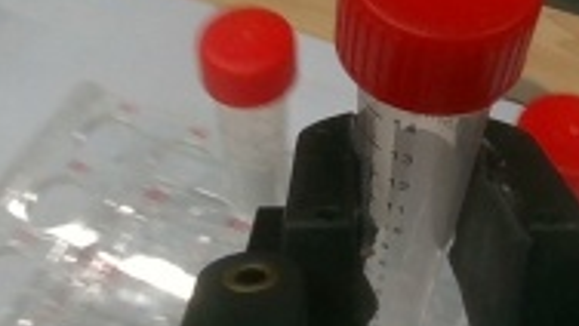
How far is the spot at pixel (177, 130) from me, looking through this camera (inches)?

Approximately 7.8 in.

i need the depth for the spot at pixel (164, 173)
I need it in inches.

Approximately 7.5 in.

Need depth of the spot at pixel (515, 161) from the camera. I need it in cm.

Approximately 8.5 cm.

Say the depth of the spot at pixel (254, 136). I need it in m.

Approximately 0.152 m.

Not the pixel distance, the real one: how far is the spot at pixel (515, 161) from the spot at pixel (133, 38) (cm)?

Approximately 27.0 cm.

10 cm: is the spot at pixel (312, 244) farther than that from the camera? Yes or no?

No.

